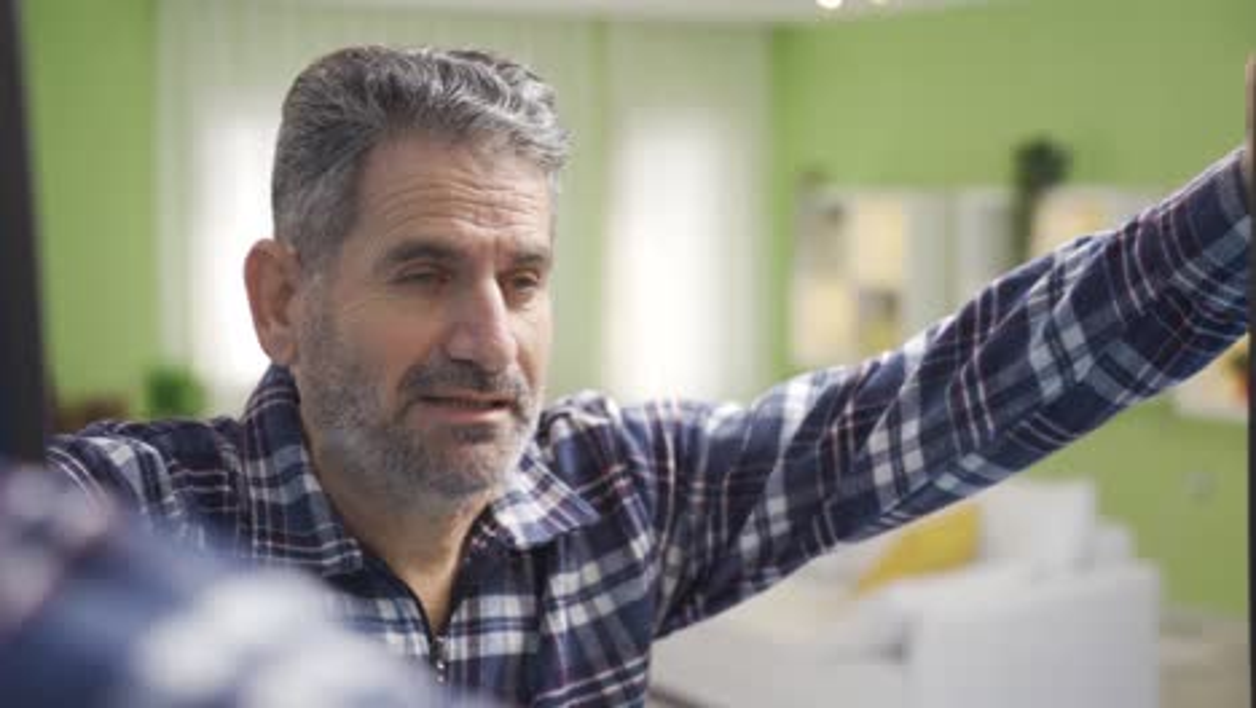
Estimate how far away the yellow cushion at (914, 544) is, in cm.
455.2
